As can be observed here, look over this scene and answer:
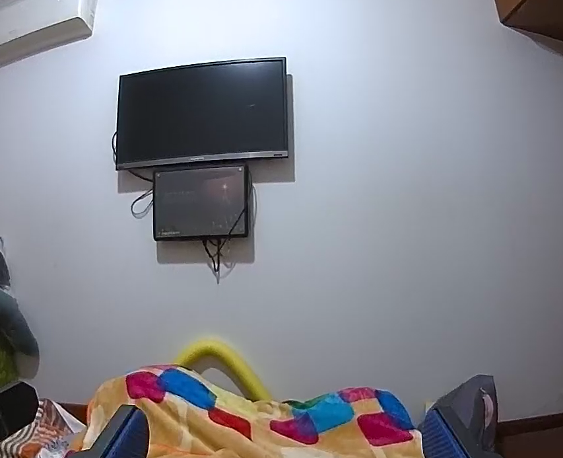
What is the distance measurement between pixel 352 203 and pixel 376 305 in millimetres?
428

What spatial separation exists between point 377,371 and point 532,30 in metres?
1.871

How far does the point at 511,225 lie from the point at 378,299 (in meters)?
0.703

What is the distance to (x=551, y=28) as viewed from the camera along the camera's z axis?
153.3 centimetres

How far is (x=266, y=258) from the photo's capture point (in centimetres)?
164.9

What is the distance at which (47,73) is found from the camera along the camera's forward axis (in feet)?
5.621

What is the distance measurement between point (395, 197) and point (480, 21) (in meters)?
1.044

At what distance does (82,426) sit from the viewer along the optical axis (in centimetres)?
96.7

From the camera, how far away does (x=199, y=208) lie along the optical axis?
5.196ft

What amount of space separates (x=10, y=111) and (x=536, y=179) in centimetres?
257.2

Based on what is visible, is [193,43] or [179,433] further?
[193,43]

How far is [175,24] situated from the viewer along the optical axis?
5.550 feet

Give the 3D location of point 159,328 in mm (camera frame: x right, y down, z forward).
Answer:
(-525, 411, 1656)

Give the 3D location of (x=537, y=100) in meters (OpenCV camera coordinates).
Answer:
(1.213, -0.679, 1.628)

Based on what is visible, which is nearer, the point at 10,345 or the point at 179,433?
the point at 179,433

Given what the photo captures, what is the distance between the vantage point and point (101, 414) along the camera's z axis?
0.786 meters

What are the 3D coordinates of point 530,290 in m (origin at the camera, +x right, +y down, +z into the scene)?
(1.145, 0.233, 1.609)

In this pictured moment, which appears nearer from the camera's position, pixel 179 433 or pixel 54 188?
pixel 179 433

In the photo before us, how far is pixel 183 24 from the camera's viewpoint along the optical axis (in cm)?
169.0

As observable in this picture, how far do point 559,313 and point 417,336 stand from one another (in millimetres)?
764

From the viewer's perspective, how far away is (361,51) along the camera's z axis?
165.8 cm
